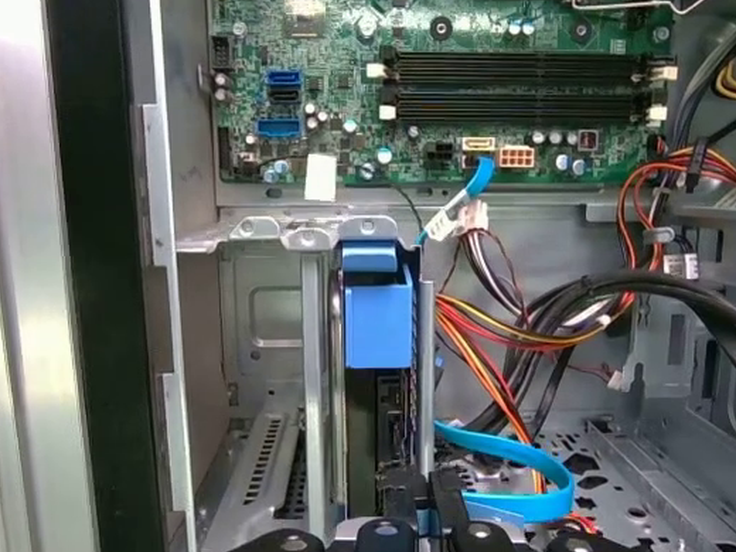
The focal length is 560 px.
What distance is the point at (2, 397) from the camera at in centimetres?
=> The depth is 33.4 cm.
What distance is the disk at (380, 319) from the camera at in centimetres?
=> The depth is 17.4 cm.
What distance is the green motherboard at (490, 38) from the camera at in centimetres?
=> The depth is 29.6 cm.
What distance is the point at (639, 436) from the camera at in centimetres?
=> The depth is 33.1 cm.
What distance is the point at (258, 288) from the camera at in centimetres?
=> The depth is 32.7 cm.
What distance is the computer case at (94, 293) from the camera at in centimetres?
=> The depth is 15.3 cm.
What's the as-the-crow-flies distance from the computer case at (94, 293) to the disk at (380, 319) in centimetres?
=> Looks like 8.2 cm.
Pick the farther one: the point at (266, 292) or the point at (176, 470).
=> The point at (266, 292), I'd say.
